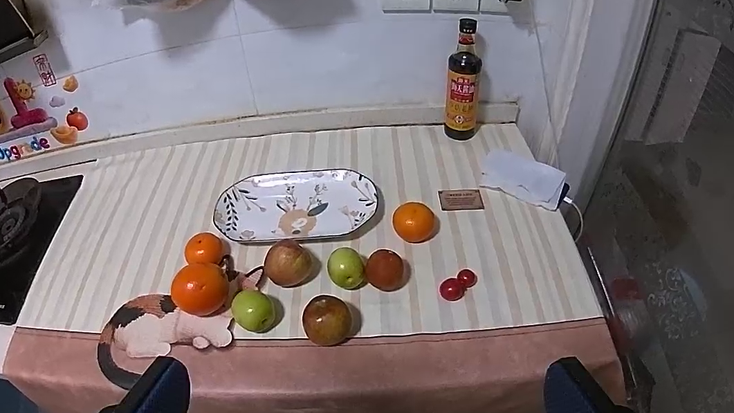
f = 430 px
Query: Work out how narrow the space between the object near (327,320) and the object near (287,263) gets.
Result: approx. 6.1 cm
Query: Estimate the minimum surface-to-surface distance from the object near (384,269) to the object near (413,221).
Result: approx. 6.0 cm
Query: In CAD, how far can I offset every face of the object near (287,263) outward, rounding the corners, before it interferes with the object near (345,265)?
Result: approx. 2.7 cm
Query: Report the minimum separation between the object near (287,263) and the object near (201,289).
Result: approx. 5.5 cm
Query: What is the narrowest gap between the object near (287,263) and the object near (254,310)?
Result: approx. 3.5 cm
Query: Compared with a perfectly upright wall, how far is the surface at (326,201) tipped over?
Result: approx. 89 degrees
